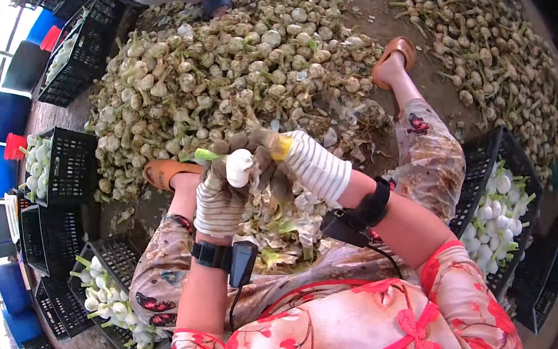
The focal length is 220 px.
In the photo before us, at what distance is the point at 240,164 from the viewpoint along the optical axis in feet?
0.873

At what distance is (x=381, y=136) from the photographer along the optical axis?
0.639 m

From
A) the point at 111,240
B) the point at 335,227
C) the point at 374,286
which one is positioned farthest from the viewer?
the point at 111,240

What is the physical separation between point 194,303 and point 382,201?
0.295 meters

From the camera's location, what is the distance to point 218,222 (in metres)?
0.291

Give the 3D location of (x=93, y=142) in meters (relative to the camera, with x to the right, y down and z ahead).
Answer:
(-0.770, -0.161, 0.675)

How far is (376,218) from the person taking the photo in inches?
9.90

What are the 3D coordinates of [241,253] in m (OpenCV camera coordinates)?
(-0.052, 0.111, 0.290)

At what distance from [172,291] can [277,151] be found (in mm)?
367

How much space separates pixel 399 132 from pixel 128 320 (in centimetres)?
94.4

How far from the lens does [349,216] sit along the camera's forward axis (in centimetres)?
26.4

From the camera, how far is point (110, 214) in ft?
2.373

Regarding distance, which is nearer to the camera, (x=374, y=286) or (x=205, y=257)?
(x=374, y=286)

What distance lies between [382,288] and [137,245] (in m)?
0.825

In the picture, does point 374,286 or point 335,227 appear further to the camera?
point 335,227

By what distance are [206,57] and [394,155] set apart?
68.5 cm

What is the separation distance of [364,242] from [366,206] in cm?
6.5

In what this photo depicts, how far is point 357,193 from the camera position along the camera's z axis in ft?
0.797

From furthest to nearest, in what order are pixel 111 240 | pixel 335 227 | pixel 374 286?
1. pixel 111 240
2. pixel 335 227
3. pixel 374 286

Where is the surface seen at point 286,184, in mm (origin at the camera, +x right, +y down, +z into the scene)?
(9, 13, 289)

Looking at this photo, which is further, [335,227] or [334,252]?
[334,252]

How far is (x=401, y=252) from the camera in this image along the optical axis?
26.2cm

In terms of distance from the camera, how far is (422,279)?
0.227 meters
